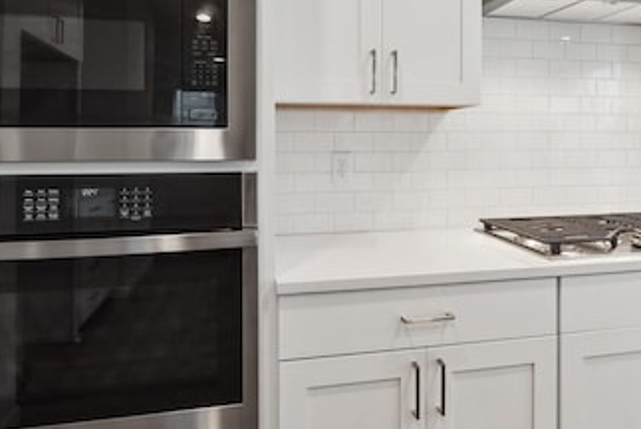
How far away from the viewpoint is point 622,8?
2187mm

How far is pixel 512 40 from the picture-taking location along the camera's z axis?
237cm

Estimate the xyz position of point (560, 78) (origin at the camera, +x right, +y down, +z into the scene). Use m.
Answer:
(0.94, -0.53, 2.42)

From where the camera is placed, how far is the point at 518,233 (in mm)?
1993

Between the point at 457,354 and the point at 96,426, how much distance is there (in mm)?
870

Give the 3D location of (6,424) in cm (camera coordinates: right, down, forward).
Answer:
(-67, 45, 151)

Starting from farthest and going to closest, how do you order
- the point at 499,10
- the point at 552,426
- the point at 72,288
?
the point at 499,10, the point at 552,426, the point at 72,288

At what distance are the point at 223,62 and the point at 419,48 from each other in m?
0.71

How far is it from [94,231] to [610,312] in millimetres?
1355

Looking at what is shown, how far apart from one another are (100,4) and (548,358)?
1.43 metres

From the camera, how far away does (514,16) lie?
2.33m

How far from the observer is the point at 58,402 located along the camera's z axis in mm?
1528

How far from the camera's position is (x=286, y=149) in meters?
2.25

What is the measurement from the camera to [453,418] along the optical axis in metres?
1.71

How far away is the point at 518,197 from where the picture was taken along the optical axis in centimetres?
244

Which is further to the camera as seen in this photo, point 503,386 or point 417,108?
point 417,108

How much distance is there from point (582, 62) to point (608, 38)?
15cm

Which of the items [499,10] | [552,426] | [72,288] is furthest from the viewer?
[499,10]

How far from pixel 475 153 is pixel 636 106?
2.40 ft

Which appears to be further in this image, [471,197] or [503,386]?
[471,197]

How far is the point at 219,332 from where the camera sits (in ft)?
5.18

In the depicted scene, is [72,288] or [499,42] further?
[499,42]

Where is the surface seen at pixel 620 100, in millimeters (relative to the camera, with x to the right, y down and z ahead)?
(1211, -460, 2486)
